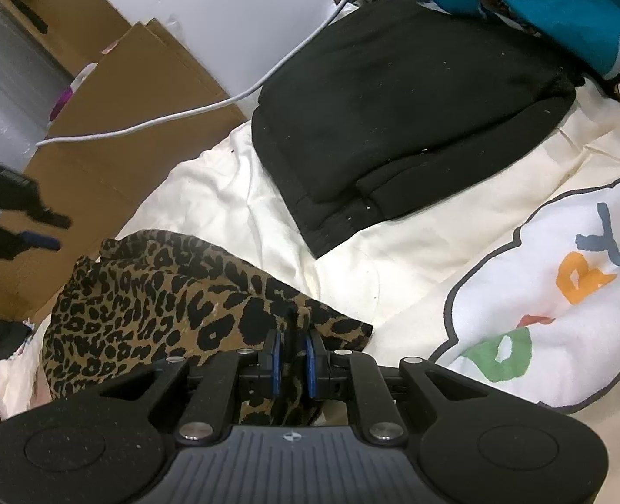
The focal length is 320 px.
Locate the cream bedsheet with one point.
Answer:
(406, 279)

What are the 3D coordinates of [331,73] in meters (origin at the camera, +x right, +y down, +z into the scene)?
(0.022, -0.166, 0.265)

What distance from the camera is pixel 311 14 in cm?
35.4

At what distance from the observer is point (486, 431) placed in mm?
49

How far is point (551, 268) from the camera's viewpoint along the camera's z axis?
12.1 centimetres

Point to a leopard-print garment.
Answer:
(158, 296)

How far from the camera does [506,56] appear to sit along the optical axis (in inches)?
7.00

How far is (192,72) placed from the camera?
0.34 meters

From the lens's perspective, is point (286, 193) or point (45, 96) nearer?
point (286, 193)

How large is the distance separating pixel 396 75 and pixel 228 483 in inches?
10.52

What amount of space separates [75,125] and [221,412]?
0.45 metres

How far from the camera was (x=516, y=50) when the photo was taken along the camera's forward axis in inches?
6.97

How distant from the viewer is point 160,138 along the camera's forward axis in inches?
15.47

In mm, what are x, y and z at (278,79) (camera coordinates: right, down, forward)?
(-32, -188, 313)

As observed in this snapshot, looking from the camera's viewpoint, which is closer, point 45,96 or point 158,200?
point 158,200

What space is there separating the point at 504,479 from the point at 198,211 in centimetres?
31.8

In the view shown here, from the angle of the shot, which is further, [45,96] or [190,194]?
[45,96]

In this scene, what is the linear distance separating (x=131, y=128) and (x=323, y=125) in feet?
0.94

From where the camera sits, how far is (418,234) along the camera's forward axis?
17.4 cm

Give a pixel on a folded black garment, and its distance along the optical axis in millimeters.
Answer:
(406, 118), 194 millimeters
